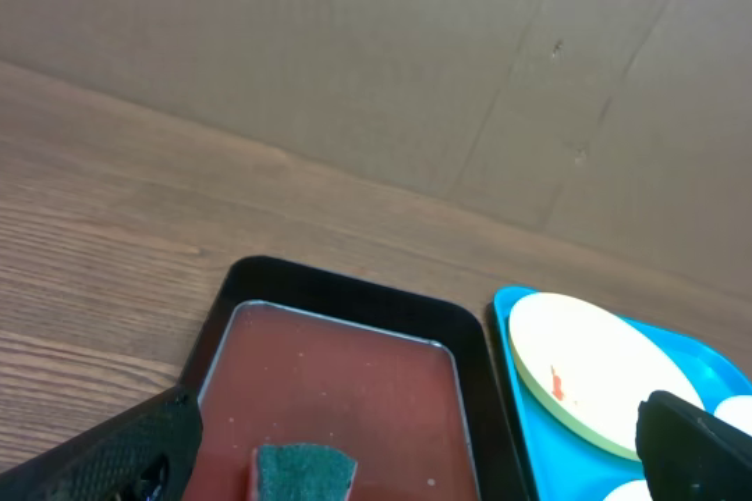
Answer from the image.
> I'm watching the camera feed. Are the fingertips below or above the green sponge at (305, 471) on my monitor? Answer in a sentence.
The fingertips appear above the green sponge at (305, 471) in the image.
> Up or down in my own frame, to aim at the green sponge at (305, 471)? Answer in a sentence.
Camera frame says down.
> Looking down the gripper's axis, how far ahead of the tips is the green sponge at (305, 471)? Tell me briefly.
Approx. 7.2 cm.
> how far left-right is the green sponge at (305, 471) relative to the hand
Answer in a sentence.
It comes to 5.3 cm to the left.
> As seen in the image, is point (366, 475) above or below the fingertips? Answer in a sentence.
Point (366, 475) appears below the fingertips in the image.
